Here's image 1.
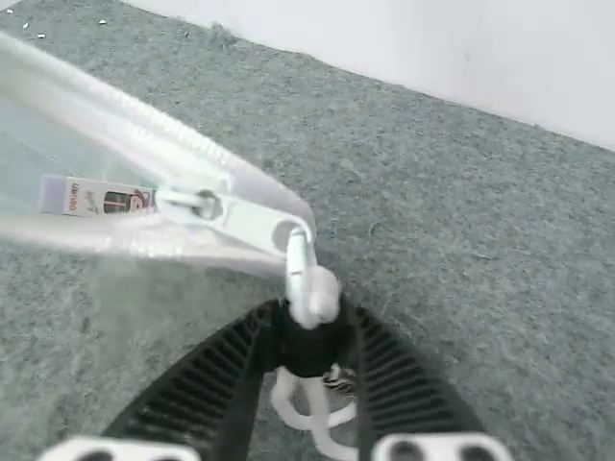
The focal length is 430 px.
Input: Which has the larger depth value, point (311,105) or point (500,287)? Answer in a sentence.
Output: Of point (311,105) and point (500,287), the one farther from the camera is point (311,105).
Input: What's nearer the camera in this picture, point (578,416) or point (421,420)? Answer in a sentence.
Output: Of point (578,416) and point (421,420), the shallower in depth is point (421,420).
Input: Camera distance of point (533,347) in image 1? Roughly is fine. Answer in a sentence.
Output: Measured from the camera, point (533,347) in image 1 is 243 millimeters away.
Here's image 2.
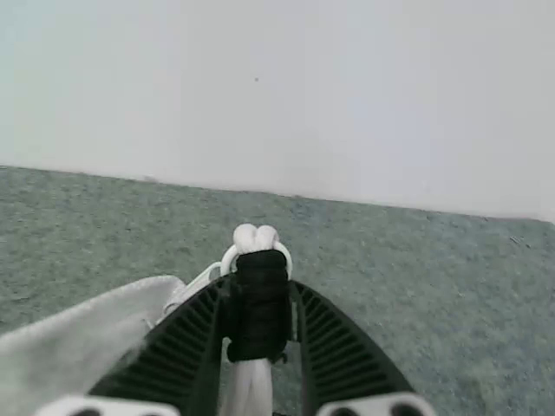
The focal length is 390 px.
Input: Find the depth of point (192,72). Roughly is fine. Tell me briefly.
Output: Measured from the camera, point (192,72) is 359 millimeters away.
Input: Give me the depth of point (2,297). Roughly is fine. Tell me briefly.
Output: Measured from the camera, point (2,297) is 287 millimeters away.
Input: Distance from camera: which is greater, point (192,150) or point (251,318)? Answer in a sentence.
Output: Of point (192,150) and point (251,318), the one with the larger depth is point (192,150).
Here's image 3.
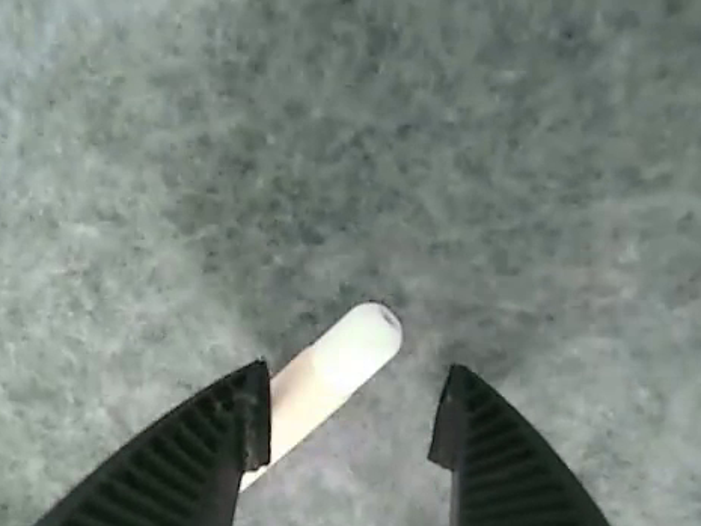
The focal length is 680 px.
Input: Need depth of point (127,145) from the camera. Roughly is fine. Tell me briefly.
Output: The camera is separated from point (127,145) by 128 millimeters.
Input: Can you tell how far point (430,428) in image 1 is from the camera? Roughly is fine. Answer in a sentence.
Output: Relative to the camera, point (430,428) in image 1 sits at a depth of 81 millimeters.
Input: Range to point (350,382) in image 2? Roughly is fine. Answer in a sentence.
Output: Looking through the camera, point (350,382) in image 2 is about 85 millimeters away.
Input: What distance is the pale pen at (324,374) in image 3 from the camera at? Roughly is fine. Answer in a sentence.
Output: Seen from the camera, the pale pen at (324,374) in image 3 lies at a depth of 122 millimeters.
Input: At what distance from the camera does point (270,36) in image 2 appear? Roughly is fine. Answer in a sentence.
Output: The camera is separated from point (270,36) in image 2 by 341 millimeters.
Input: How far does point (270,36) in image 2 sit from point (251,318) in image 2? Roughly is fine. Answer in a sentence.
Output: The real-world distance between point (251,318) in image 2 and point (270,36) in image 2 is approximately 288 millimeters.
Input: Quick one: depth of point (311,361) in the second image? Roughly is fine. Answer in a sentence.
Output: Point (311,361) in the second image lies at roughly 92 millimeters from the camera.
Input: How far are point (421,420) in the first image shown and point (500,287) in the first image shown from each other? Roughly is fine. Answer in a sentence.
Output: Measured point to point, point (421,420) in the first image shown and point (500,287) in the first image shown are 208 millimeters apart.
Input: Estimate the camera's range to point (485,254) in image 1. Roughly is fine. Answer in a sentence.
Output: Along the camera's viewing axis, point (485,254) in image 1 is 289 millimeters out.
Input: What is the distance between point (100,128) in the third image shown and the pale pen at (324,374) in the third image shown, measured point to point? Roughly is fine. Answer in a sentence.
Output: The real-world distance between point (100,128) in the third image shown and the pale pen at (324,374) in the third image shown is approximately 63 millimeters.
